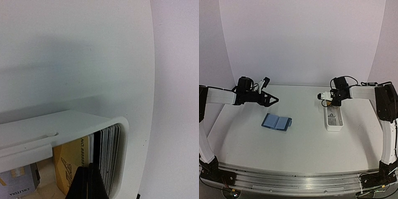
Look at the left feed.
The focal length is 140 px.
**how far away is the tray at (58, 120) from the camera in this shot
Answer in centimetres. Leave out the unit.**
11

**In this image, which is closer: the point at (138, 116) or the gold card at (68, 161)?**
gold card at (68, 161)

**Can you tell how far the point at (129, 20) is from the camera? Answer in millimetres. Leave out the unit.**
193

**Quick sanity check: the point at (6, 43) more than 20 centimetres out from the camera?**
No.

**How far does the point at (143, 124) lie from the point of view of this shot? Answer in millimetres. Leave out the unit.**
270

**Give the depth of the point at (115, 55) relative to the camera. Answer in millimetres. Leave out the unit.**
181

